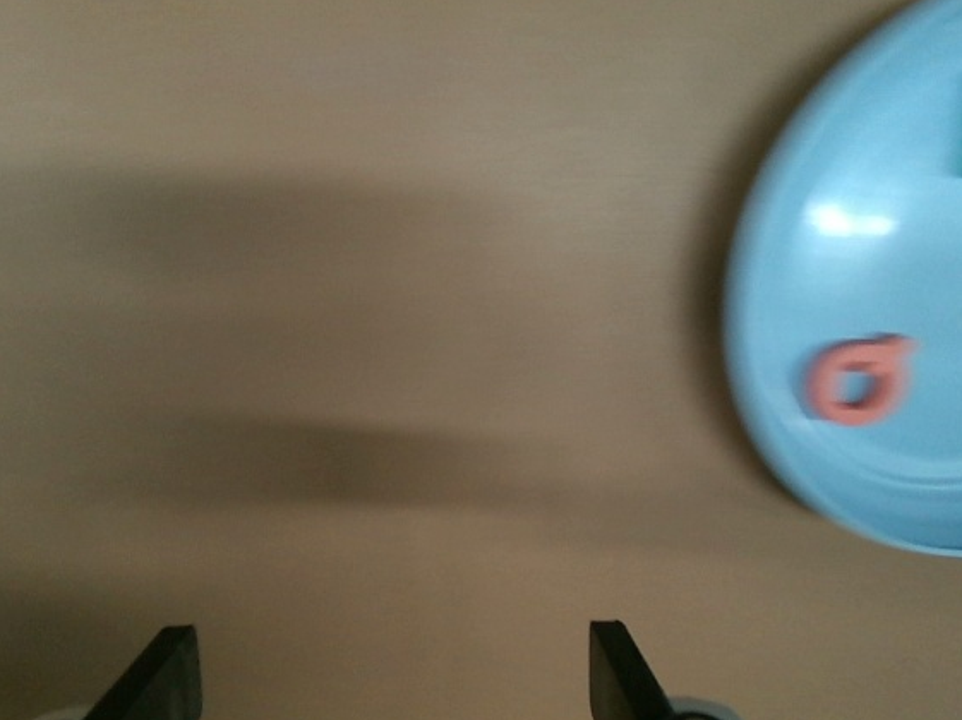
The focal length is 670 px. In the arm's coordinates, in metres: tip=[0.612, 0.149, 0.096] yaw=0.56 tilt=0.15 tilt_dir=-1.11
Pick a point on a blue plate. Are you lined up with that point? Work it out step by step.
Blue plate: pixel (856, 275)
Spot straight below the gripper: (412, 477)
Offset right in the image ~ 0.158 m
Offset up in the image ~ 0.077 m
Image right, in the arm's axes = (cos(yaw), sin(yaw)) = (cos(0.56), sin(0.56)) = (0.847, 0.531)
Image up, in the arm's axes = (-sin(yaw), cos(yaw)) = (-0.531, 0.847)
Move = offset right * image right + offset up * image up = 0.158 * (0.847, 0.531) + 0.077 * (-0.531, 0.847) = (0.093, 0.149) m
Goal = tip + move = (0.612, 0.149) + (0.093, 0.149) = (0.705, 0.298) m
Distance to move = sqrt(0.093**2 + 0.149**2) = 0.176 m
Lined up (within 0.02 m)? 0.176 >= 0.02, so no
